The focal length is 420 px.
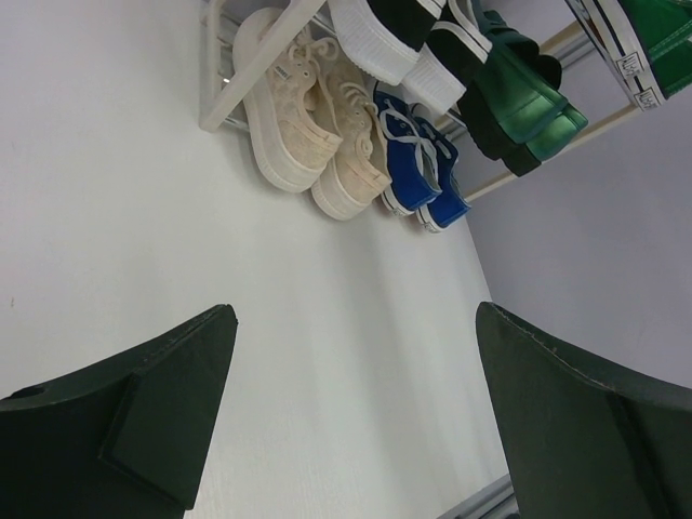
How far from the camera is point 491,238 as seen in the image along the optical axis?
2.959ft

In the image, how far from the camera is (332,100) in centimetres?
49.4

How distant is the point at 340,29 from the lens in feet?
1.218

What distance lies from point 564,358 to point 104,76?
19.20 inches

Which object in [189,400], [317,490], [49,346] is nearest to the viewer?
[189,400]

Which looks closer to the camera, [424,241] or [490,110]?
[490,110]

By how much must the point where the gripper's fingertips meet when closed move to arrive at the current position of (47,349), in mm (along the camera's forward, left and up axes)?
(157, 224, -47)

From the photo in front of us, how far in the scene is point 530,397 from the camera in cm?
10.3

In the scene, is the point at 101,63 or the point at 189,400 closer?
the point at 189,400

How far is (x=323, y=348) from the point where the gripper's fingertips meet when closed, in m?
0.352

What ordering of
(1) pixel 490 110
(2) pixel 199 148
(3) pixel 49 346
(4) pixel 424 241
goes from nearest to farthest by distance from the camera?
(3) pixel 49 346, (2) pixel 199 148, (1) pixel 490 110, (4) pixel 424 241

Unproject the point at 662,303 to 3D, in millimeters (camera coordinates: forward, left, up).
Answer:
(689, -513, -71)

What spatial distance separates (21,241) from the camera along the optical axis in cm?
32.0

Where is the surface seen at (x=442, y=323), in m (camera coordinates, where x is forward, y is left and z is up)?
(0.679, -0.146, -0.102)

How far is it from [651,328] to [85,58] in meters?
0.871

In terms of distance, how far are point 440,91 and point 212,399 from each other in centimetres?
38.4

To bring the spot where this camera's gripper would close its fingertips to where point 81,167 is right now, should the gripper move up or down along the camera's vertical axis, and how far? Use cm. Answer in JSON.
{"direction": "up", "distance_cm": 10.2}

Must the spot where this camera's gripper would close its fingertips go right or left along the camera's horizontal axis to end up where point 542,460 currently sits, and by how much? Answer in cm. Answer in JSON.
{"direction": "right", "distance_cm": 4.3}

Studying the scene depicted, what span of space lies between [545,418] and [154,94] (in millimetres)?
492

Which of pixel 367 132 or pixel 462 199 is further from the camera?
pixel 462 199

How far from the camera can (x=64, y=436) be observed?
0.208 ft

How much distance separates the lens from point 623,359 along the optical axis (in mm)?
720

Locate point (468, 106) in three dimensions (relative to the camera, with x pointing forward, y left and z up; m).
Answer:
(0.525, -0.146, 0.192)

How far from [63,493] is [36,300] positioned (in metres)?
0.312

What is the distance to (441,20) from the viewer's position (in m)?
0.402

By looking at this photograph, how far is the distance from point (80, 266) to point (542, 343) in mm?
360

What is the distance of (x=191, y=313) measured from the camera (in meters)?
0.394
